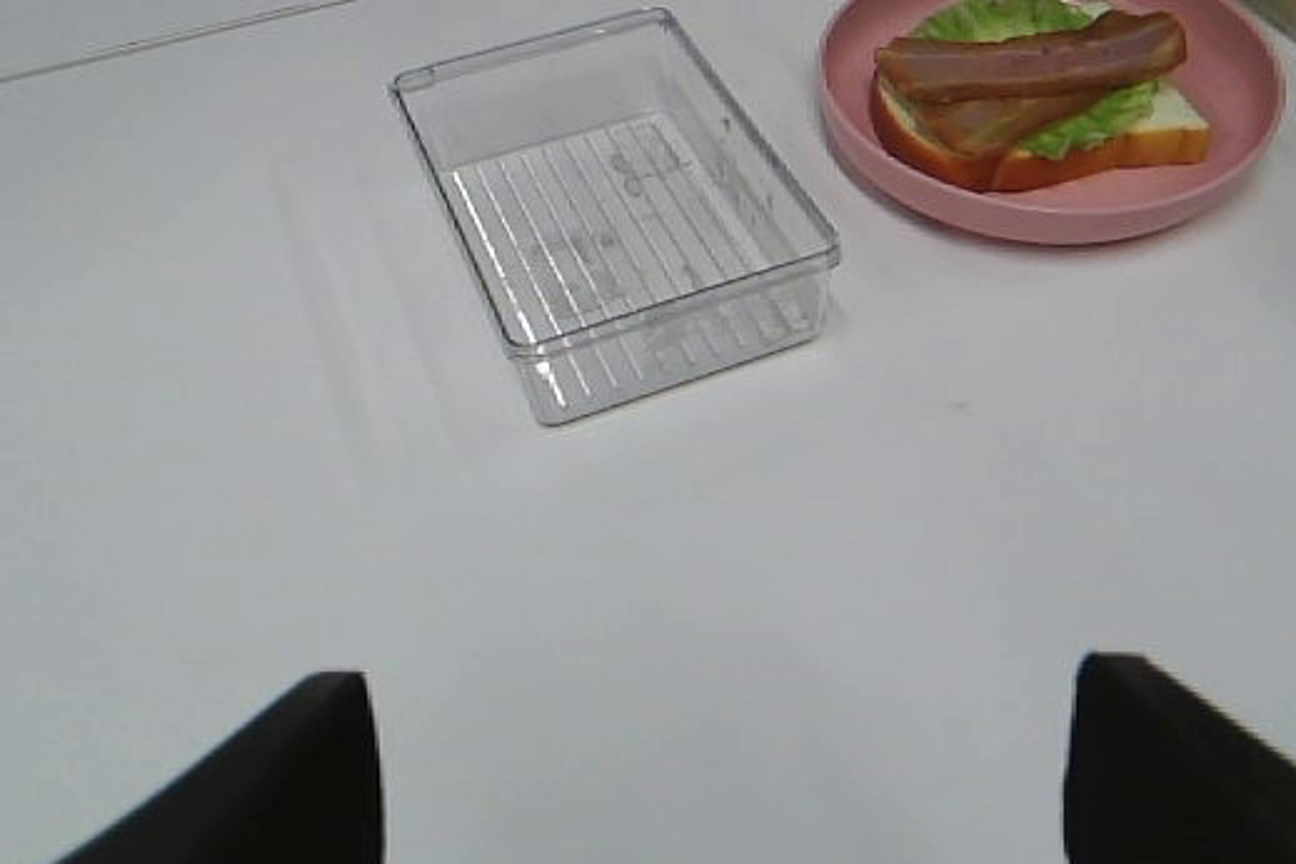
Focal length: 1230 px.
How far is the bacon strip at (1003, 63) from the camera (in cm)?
54.6
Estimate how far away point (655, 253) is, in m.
0.537
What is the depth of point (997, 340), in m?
0.498
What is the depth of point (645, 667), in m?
0.405
